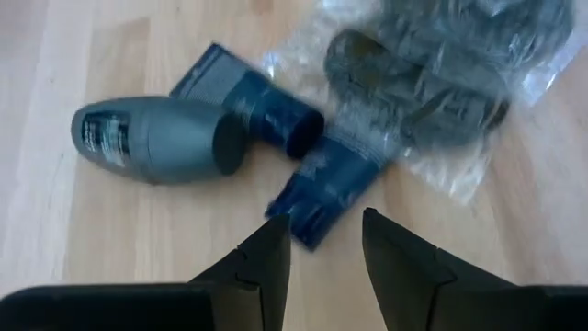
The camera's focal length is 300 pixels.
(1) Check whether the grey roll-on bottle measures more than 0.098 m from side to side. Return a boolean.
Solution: False
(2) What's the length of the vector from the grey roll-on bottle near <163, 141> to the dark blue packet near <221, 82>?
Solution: 0.048 m.
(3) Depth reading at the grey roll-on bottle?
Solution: 0.132 m.
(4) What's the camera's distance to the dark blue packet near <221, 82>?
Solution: 0.160 m.
